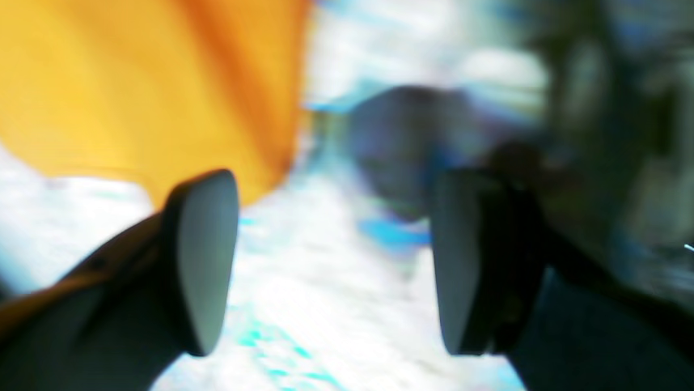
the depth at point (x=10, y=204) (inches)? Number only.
20.7
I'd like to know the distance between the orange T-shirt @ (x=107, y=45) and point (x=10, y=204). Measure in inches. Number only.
18.1
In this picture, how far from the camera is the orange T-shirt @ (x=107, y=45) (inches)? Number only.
7.4
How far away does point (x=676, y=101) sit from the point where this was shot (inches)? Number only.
3.2
